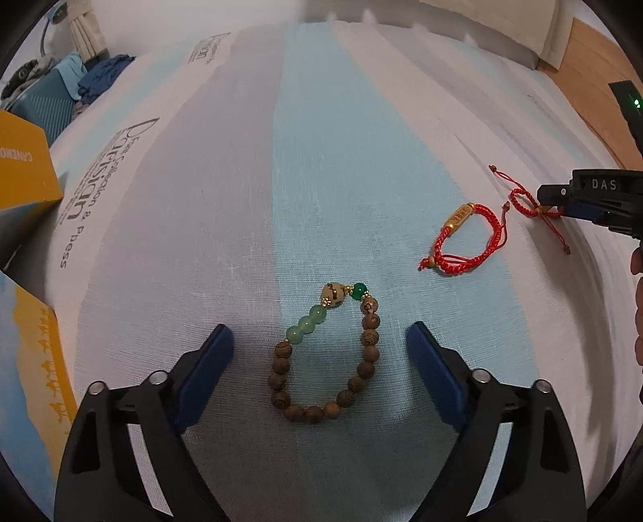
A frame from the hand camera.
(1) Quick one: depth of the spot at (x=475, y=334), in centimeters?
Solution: The depth is 11.3 centimeters.
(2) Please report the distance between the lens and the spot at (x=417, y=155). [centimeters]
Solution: I'd say 19.4 centimeters.
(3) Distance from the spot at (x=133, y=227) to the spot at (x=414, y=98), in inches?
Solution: Roughly 14.5 inches in a straight line.
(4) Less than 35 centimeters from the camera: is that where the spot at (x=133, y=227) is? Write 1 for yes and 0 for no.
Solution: 1
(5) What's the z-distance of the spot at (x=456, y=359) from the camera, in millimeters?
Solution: Somewhere near 76 millimeters.
